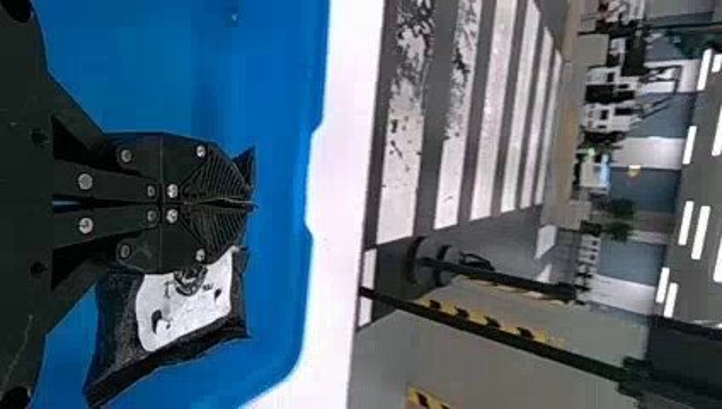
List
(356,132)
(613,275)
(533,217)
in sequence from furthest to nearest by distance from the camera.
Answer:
1. (613,275)
2. (533,217)
3. (356,132)

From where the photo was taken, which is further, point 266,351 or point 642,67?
point 642,67

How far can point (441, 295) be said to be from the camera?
2.606 m

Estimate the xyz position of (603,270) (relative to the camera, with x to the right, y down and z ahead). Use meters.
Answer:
(7.215, 1.999, 10.887)

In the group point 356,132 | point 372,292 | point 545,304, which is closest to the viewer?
point 356,132

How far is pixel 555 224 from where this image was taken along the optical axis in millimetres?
6585

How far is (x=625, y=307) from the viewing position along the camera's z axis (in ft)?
34.345

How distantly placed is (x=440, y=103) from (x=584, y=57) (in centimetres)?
480.3

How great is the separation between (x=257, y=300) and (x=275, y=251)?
4.4 cm

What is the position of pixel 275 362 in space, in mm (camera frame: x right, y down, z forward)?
(-69, 126, 291)

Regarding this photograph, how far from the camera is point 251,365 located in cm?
28.5

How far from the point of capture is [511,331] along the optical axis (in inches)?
83.33

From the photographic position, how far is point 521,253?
5.151 m

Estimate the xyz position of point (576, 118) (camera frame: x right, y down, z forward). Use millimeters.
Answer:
(3859, -1522, 6570)

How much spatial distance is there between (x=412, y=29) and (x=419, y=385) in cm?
221.3

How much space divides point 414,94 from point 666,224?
11404 mm

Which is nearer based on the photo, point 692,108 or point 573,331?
point 573,331

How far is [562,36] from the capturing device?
5.376 metres

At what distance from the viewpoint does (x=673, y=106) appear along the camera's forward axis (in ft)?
32.129

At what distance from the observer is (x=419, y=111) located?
213.0 centimetres

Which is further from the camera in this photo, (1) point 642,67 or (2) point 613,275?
(2) point 613,275

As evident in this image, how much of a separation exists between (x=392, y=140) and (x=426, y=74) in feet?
1.710

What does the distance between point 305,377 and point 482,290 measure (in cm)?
258.4
